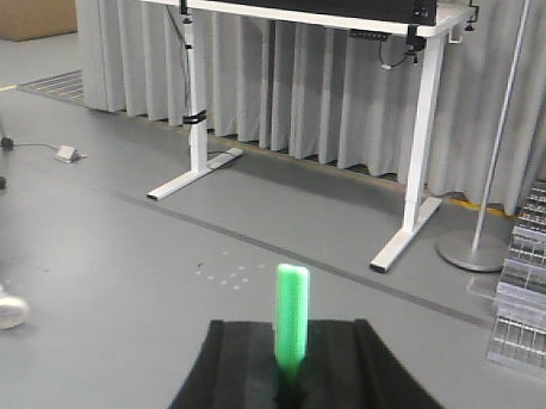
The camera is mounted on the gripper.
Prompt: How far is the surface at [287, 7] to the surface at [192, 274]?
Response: about 0.94 meters

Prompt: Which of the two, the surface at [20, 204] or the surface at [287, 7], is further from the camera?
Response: the surface at [20, 204]

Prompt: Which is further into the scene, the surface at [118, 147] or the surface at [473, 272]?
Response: the surface at [118, 147]

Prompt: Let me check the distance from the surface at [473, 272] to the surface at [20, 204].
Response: about 1.80 meters

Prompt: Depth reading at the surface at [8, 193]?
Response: about 2.55 meters

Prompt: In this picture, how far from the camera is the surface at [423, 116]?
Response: about 2.05 meters

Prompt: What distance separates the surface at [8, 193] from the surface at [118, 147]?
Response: about 0.64 meters

